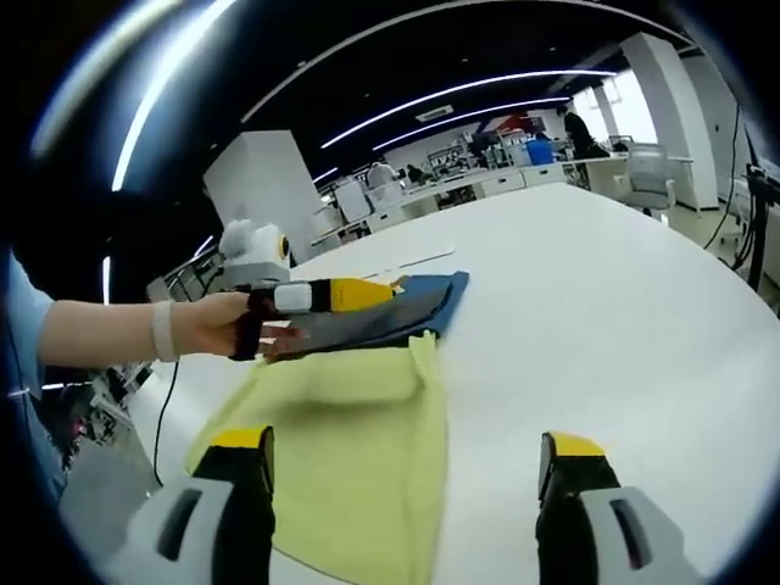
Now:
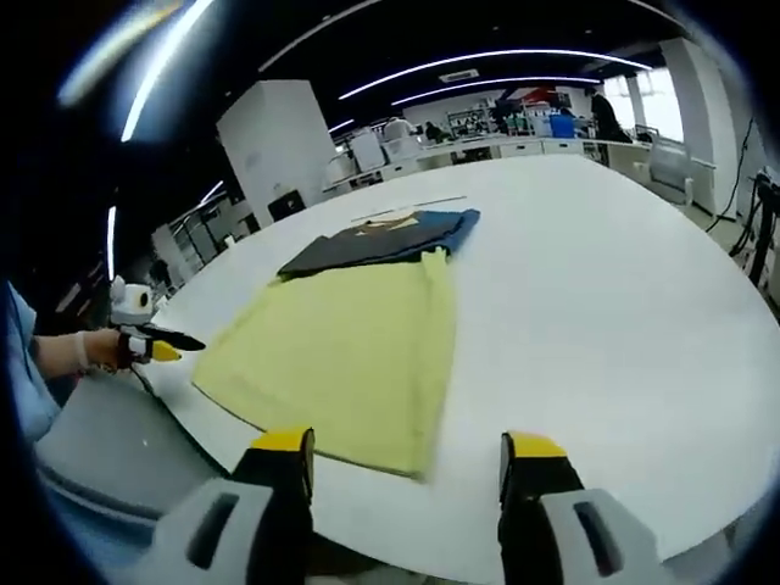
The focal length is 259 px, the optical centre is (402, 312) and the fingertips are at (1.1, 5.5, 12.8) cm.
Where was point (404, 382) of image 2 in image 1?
[396, 491]
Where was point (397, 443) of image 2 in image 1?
[393, 561]
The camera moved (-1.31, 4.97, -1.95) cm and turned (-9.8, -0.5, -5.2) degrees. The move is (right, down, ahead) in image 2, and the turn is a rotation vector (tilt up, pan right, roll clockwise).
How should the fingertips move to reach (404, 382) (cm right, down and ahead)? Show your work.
Same point in image 1: (396, 491)
Lens distortion: too large to triangulate
Depth by eye ≈ 17.0 cm
Right of the camera = (x - centre x) * depth / focal length = (404 - 402) * 17.0 / 259 = 0.1 cm
Down from the camera = (y - centre y) * depth / focal length = (382 - 312) * 17.0 / 259 = 4.6 cm
Offset = (right, down, depth) - fingertips = (0.1, 4.6, 17.0) - (1.1, 5.5, 12.8) = (-1.0, -0.9, 4.2) cm
Between the fingers? no
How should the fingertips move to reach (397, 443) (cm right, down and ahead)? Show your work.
Same point in image 1: (393, 561)
Lens distortion: too large to triangulate
Depth by eye ≈ 13.5 cm
Right of the camera ≈ -0.2 cm
Down from the camera ≈ 7.5 cm
Offset = (right, down, depth) - fingertips = (-0.2, 7.5, 13.5) - (1.1, 5.5, 12.8) = (-1.3, 2.0, 0.7) cm
Between the fingers? no
